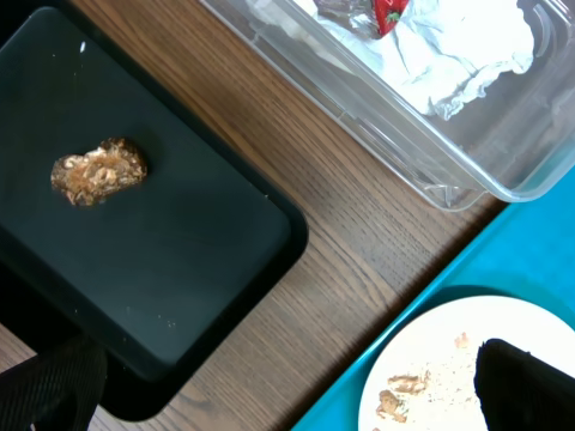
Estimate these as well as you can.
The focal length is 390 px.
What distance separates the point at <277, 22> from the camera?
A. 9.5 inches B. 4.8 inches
A. 9.5 inches
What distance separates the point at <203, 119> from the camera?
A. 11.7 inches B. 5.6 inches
A. 11.7 inches
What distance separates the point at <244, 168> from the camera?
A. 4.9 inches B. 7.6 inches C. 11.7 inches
C. 11.7 inches
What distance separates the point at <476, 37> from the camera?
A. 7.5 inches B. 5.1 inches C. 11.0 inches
C. 11.0 inches
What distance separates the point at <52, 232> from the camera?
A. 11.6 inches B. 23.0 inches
A. 11.6 inches
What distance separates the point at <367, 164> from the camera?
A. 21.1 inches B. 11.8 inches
B. 11.8 inches
